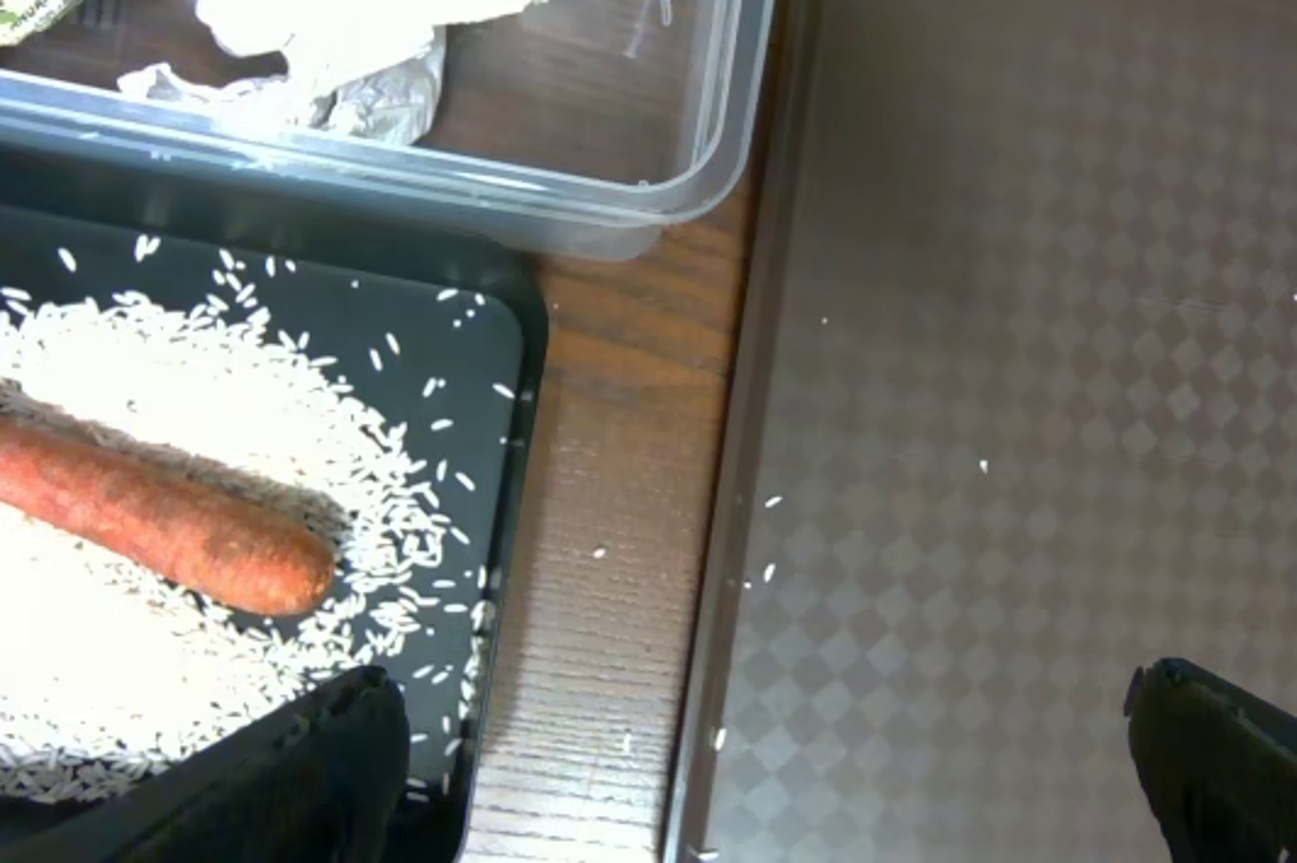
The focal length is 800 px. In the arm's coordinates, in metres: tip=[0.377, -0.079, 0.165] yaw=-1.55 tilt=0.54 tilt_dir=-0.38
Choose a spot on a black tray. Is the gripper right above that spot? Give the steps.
Black tray: pixel (69, 203)
Going straight down, the gripper lands at: (639, 544)
Error right in the image: about -0.165 m
Error up in the image: about 0.099 m
Image right, in the arm's axes = (cos(yaw), sin(yaw)) = (cos(-1.55), sin(-1.55)) = (0.021, -1.000)
Image up, in the arm's axes = (-sin(yaw), cos(yaw)) = (1.000, 0.021)
Move = error right * image right + error up * image up = -0.165 * (0.021, -1.000) + 0.099 * (1.000, 0.021) = (0.096, 0.167) m
Goal = tip + move = (0.377, -0.079) + (0.096, 0.167) = (0.473, 0.088) m
Distance to move = sqrt(0.096^2 + 0.167^2) = 0.193 m
Lined up (within 0.02 m)? 0.193 >= 0.02, so no
